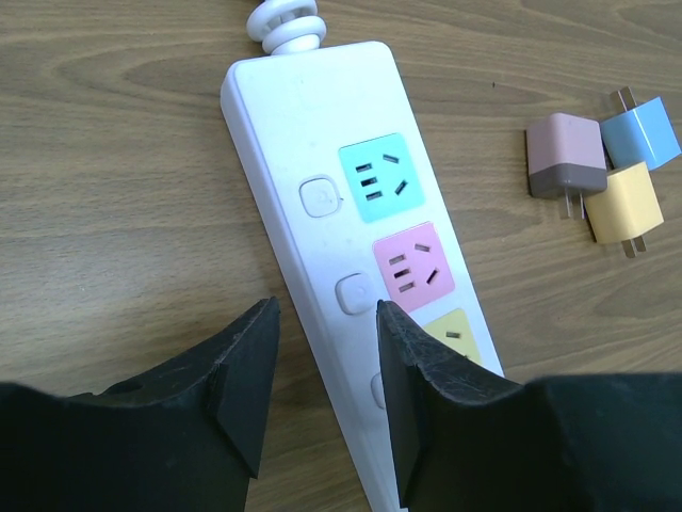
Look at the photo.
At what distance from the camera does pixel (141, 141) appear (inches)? approximately 6.8 inches
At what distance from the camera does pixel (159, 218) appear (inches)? approximately 6.7 inches
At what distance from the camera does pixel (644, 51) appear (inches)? approximately 12.7 inches
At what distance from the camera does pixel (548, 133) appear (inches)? approximately 9.6 inches
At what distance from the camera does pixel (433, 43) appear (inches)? approximately 9.4 inches
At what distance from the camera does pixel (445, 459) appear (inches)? approximately 2.3 inches
